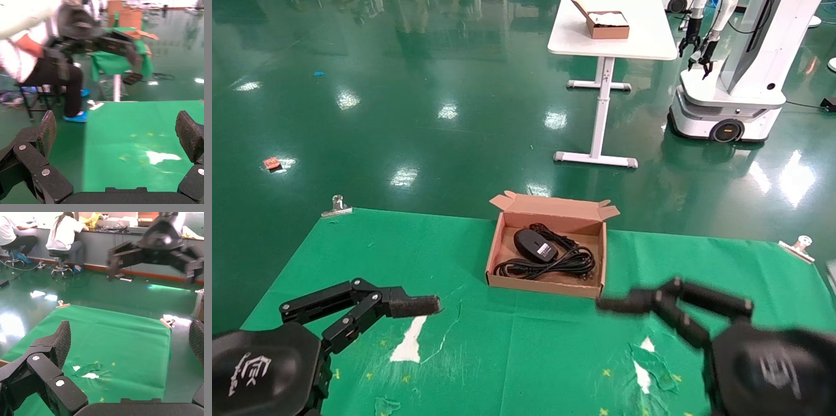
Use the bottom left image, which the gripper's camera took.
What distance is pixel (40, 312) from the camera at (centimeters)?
approx. 246.3 cm

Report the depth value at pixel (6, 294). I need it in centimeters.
approx. 290.8 cm

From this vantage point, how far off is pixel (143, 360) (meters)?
approx. 0.660 m

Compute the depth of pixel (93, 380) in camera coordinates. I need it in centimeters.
approx. 59.9 cm

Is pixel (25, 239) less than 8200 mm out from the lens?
yes

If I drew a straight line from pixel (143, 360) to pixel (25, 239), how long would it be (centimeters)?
approx. 385.8 cm

